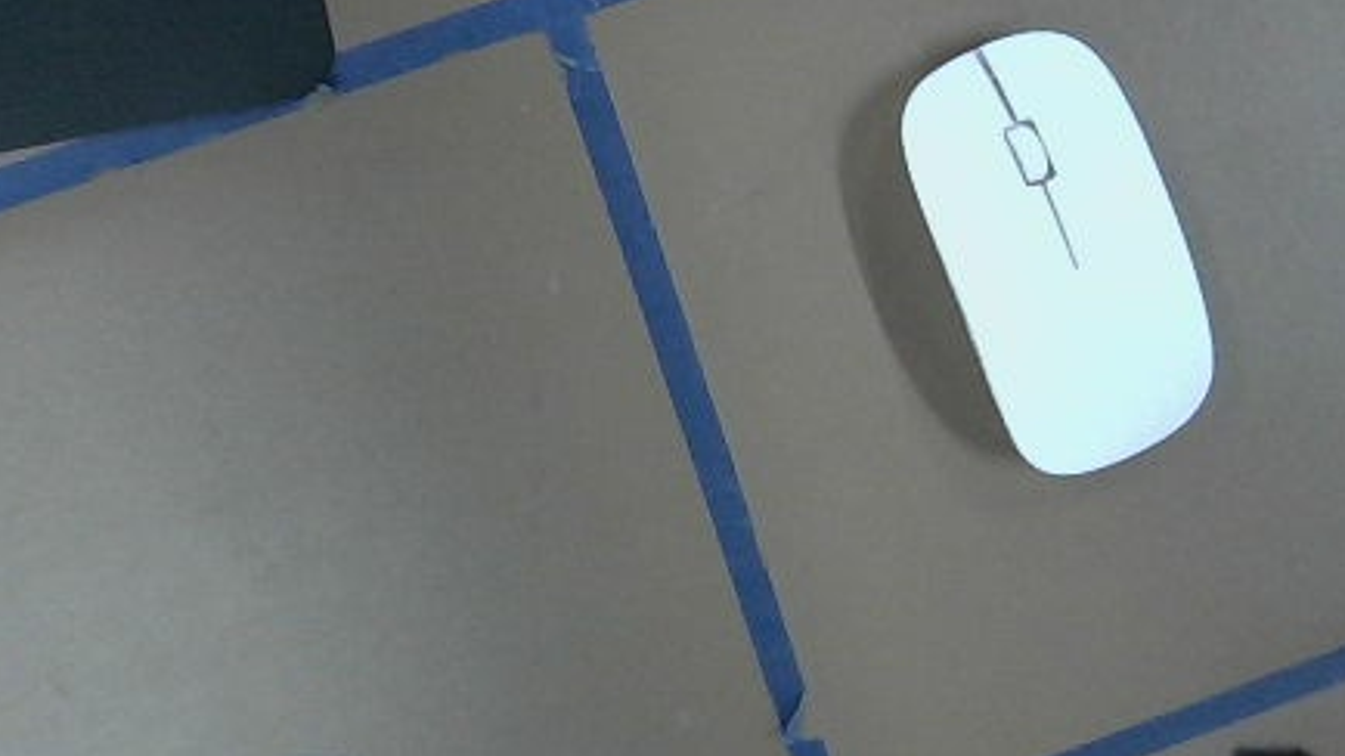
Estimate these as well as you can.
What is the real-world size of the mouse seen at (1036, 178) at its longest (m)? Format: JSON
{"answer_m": 0.111}
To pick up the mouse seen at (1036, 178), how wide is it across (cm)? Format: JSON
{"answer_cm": 5.7}
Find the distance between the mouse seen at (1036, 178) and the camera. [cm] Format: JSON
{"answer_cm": 34.5}
